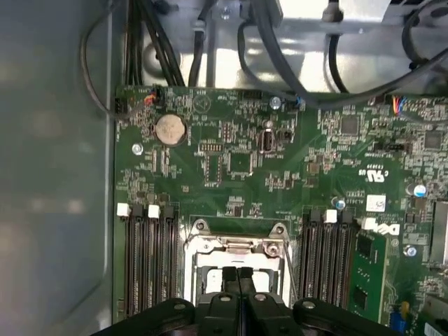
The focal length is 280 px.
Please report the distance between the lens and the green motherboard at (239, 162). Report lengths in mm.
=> around 194mm
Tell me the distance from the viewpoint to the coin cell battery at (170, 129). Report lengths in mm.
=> around 187mm
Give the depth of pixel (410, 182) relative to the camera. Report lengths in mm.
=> around 191mm
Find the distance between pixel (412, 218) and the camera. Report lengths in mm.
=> around 192mm
